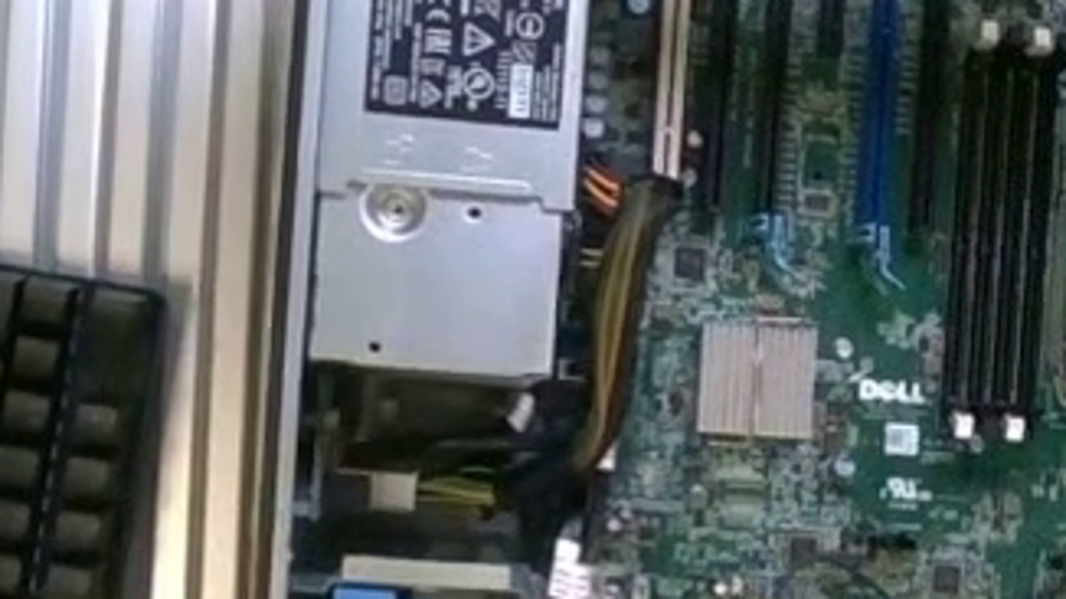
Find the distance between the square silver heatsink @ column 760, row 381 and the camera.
48.6 centimetres.
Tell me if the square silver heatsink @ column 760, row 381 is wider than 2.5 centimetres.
Yes.
